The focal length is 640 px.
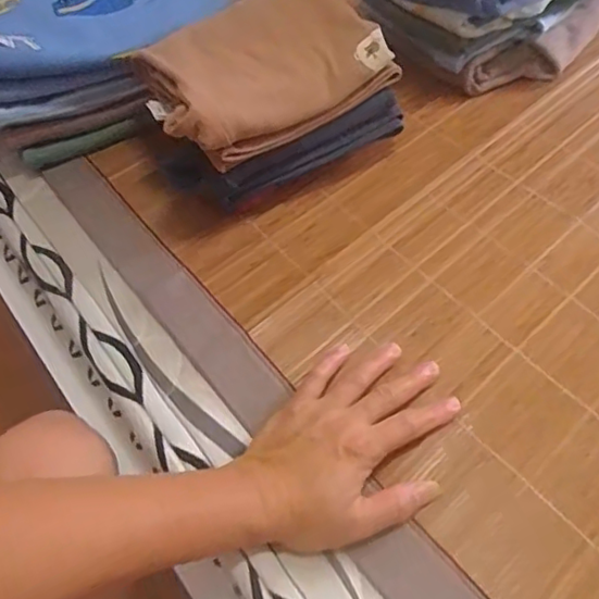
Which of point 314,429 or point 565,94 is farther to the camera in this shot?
point 565,94

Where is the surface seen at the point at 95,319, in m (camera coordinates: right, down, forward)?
(-0.165, 0.013, 0.526)

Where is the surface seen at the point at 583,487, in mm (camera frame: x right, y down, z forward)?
(186, 120, 449)

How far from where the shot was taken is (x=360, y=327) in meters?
0.523

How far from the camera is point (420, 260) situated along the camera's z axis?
553 millimetres

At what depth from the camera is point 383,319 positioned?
525 mm

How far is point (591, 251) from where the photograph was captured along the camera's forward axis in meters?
0.548

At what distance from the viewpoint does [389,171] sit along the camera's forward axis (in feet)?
2.007

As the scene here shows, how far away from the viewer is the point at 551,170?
597 mm

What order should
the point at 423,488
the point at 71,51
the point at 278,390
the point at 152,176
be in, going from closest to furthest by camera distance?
the point at 423,488 < the point at 278,390 < the point at 71,51 < the point at 152,176

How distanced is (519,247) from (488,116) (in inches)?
6.42

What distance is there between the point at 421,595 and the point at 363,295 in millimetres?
214

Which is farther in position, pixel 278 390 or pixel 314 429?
pixel 278 390

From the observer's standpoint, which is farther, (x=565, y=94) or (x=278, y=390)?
(x=565, y=94)

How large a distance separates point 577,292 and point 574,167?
0.141m

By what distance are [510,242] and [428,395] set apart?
161 mm

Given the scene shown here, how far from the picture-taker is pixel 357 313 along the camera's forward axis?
529 millimetres

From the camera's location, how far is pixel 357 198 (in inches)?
23.47

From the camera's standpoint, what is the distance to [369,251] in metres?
0.558

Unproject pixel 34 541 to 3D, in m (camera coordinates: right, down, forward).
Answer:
(-0.131, 0.116, 0.338)

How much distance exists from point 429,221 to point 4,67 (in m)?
0.400

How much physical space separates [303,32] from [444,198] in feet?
0.651

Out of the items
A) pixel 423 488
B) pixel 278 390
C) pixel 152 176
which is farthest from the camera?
pixel 152 176
